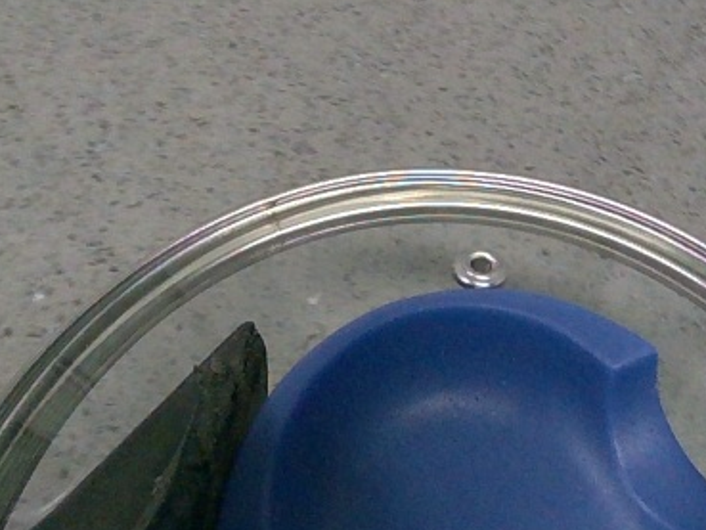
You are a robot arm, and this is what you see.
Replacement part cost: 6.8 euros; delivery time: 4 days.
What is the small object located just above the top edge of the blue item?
A small silver-coloured ring
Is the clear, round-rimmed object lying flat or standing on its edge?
Lying flat
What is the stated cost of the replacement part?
The replacement part costs 6.8 euros.
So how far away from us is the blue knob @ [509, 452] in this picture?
approximately 9 cm
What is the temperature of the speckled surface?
The photo cannot show this.
